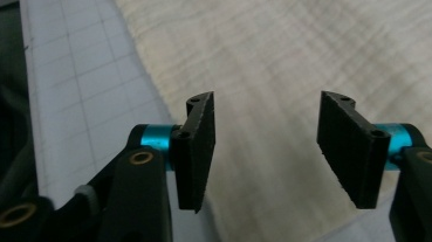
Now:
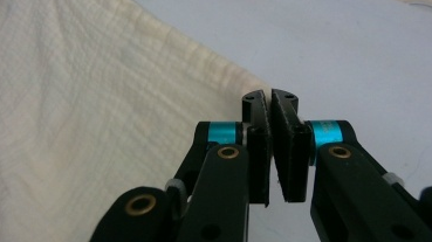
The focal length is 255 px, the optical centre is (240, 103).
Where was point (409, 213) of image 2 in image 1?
on the gripper
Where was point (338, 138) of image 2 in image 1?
on the gripper
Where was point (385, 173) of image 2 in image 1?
on the gripper
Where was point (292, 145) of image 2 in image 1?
on the gripper
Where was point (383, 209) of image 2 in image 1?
on the gripper
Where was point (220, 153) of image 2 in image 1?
on the gripper
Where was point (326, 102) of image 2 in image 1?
out of view
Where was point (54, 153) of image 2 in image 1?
out of view
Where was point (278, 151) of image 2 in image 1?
on the gripper
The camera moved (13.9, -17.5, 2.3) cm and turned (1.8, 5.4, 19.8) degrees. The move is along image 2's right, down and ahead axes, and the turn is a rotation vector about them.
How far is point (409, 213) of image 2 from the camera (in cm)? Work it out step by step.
In image 1: it moves with the camera, so can't triangulate
Depth ≈ 5.0 cm
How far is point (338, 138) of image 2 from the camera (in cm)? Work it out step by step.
In image 1: it moves with the camera, so can't triangulate
Depth ≈ 8.0 cm
